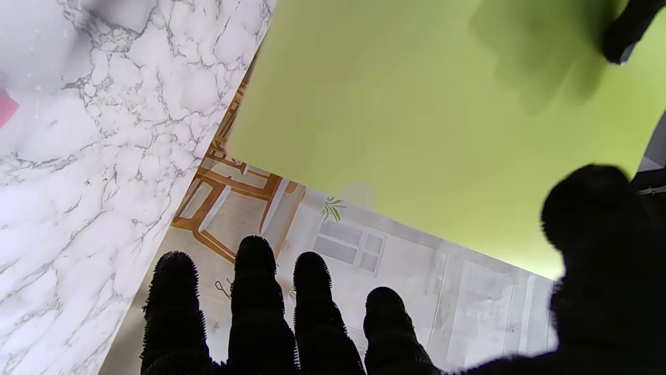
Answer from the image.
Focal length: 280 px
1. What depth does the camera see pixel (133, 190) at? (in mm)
303 millimetres.
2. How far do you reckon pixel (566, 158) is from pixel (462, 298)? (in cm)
Estimated: 49.9 centimetres.
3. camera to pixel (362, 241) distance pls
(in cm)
Roughly 65.5 centimetres from the viewpoint.
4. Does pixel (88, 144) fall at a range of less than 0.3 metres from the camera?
yes
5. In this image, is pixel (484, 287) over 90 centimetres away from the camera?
no
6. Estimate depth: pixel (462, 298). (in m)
Somewhere near 0.632 metres.
